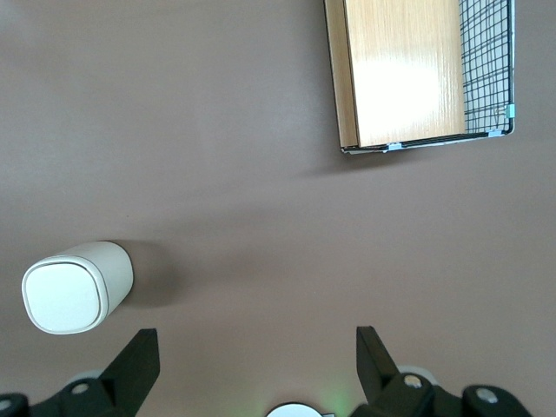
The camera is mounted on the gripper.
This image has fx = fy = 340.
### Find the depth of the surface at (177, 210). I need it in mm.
662 mm

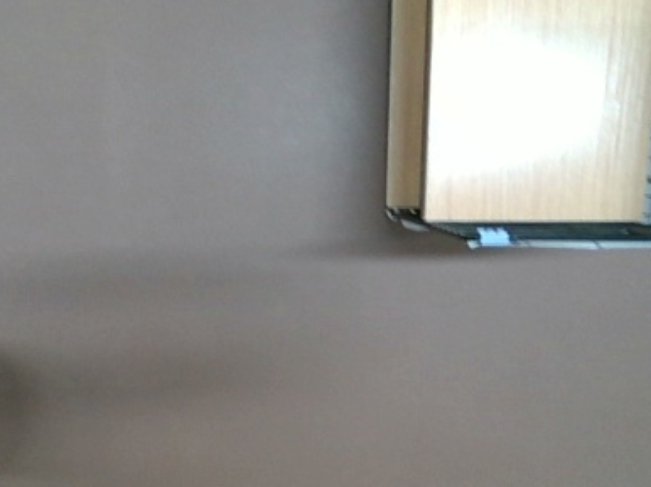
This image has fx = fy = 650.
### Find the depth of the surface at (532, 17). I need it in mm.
498 mm

